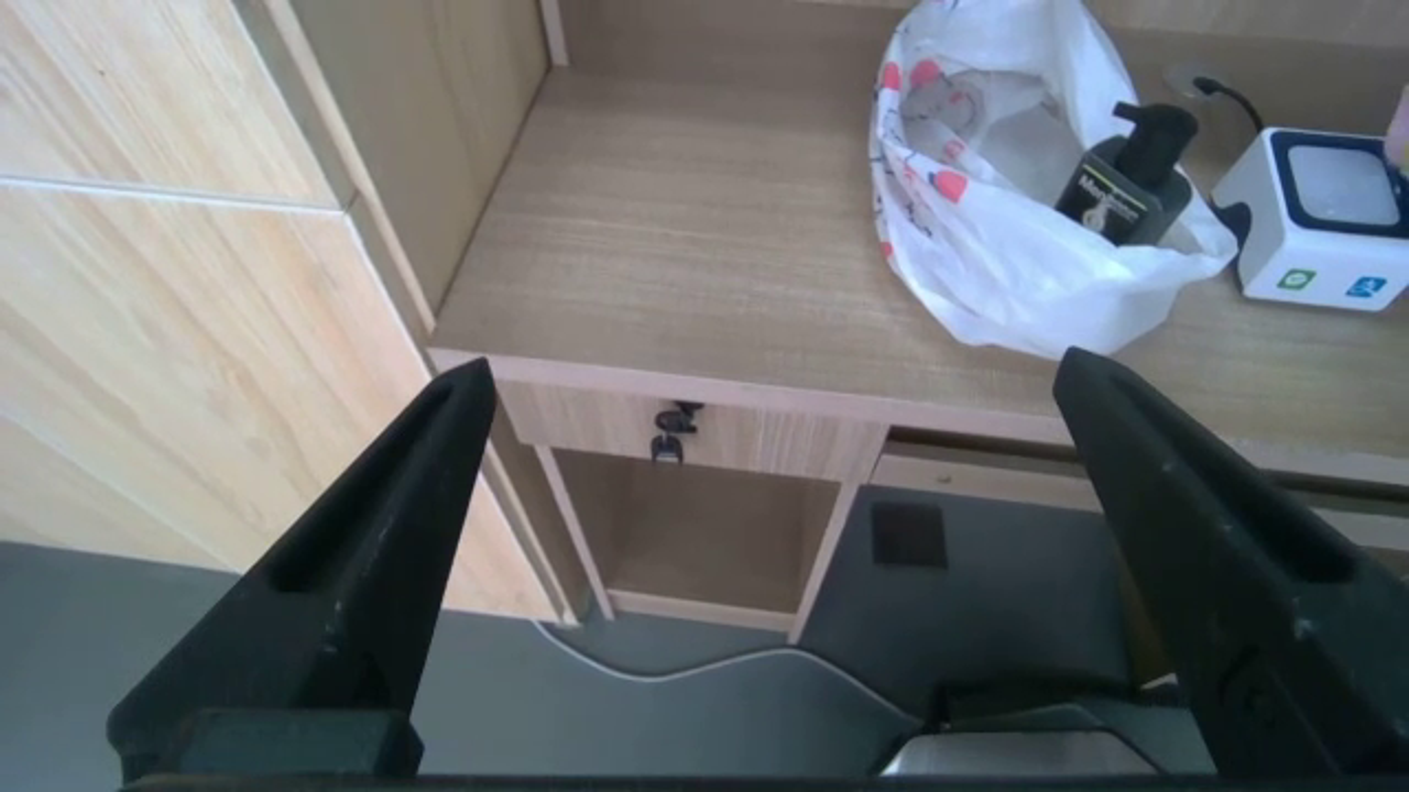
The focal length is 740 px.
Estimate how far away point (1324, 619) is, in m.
0.076
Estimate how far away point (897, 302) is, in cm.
50.5
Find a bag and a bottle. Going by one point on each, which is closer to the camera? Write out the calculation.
Bag: pixel (1005, 80), depth ≈ 60.8 cm
Bottle: pixel (1128, 194), depth ≈ 43.6 cm
Depths: 43.6 < 60.8
Closer to the camera: bottle
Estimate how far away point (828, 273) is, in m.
0.518
